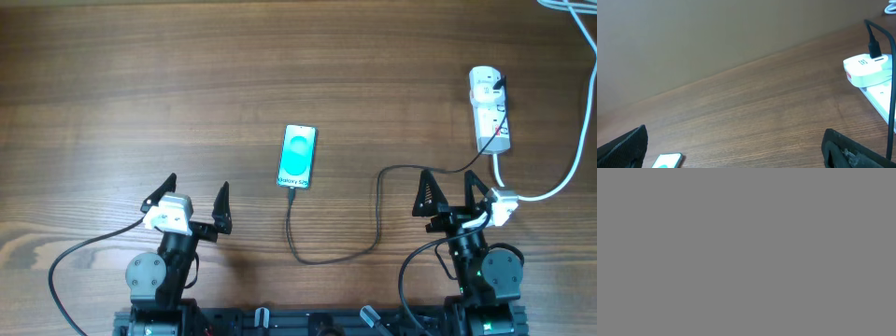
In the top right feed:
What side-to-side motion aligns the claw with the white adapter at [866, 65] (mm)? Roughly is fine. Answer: Right by 208 mm.
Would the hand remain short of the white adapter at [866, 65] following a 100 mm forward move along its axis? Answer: Yes.
